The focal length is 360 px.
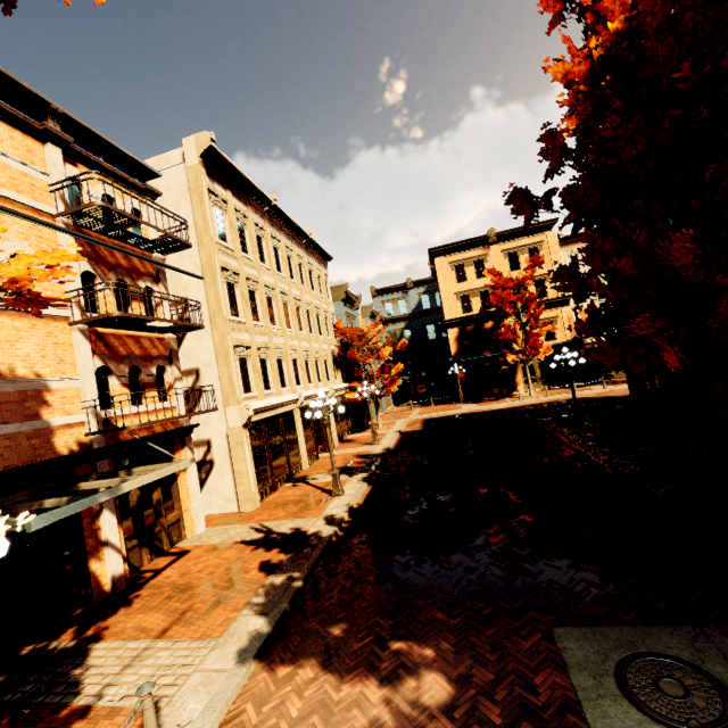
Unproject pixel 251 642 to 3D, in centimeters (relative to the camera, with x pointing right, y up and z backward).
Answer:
(-183, -455, -595)

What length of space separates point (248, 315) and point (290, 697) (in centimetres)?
1246

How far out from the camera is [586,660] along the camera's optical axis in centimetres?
470

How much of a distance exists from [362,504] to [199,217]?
1166cm

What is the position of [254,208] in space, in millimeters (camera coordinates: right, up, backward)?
(-5188, 7338, -17203)

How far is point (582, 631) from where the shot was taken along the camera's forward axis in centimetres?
516

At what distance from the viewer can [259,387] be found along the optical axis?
14750mm

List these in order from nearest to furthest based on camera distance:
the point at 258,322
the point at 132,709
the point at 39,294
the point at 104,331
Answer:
the point at 39,294 < the point at 132,709 < the point at 104,331 < the point at 258,322

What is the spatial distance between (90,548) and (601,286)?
12.3 meters

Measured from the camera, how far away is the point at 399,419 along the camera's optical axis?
3119 cm

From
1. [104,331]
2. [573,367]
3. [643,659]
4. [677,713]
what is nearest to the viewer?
[677,713]

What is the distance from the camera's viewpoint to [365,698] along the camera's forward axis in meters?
4.71

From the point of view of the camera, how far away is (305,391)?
19125 millimetres

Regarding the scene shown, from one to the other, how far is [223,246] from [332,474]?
9.75m

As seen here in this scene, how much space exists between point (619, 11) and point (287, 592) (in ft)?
40.4

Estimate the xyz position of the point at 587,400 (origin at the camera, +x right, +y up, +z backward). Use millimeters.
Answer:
(14709, -2433, -23953)

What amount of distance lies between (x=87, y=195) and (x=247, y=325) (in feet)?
21.2

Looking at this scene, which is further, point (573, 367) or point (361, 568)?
point (573, 367)

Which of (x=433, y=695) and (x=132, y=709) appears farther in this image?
(x=132, y=709)

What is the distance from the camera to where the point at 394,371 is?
83.5ft

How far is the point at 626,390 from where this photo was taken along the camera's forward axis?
25328mm

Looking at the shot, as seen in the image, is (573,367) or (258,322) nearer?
(258,322)

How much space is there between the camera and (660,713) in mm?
3896
